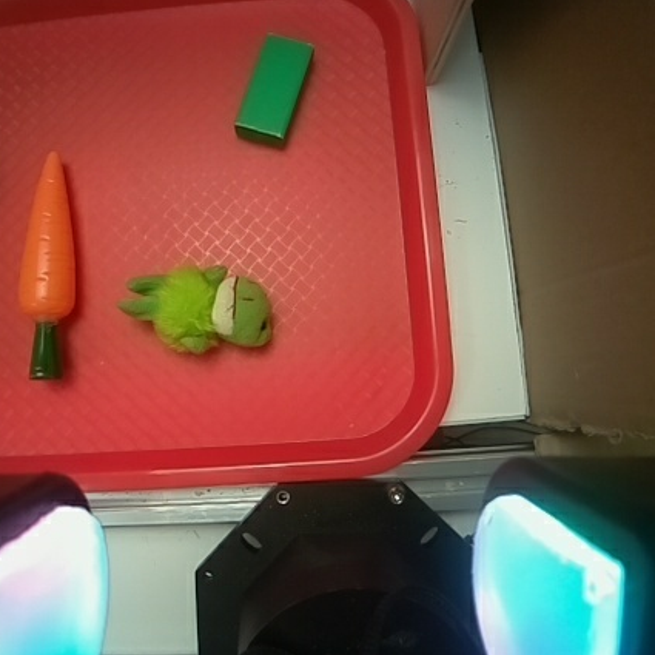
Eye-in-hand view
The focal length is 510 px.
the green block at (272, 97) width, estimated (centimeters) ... 2.7
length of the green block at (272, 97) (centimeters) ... 6.1
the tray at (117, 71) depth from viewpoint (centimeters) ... 28.4
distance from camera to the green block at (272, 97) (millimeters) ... 269
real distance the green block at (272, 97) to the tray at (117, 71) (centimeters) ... 9.2
